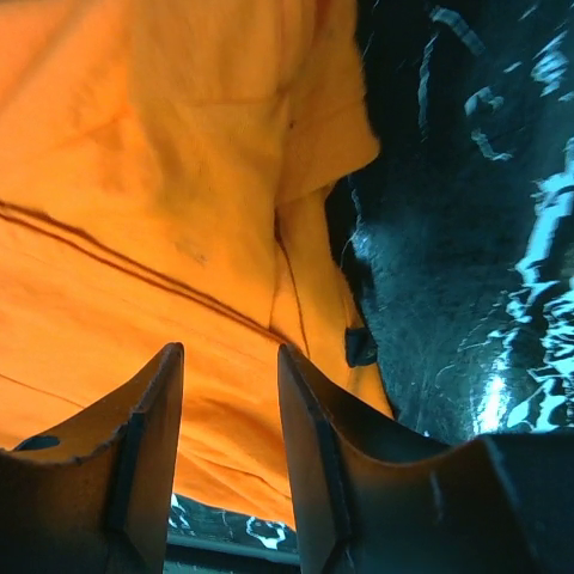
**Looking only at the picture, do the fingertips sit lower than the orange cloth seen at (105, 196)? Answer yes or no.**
Yes

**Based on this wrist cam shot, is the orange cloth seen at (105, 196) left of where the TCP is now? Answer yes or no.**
Yes

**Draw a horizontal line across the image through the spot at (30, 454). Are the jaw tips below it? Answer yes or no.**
No

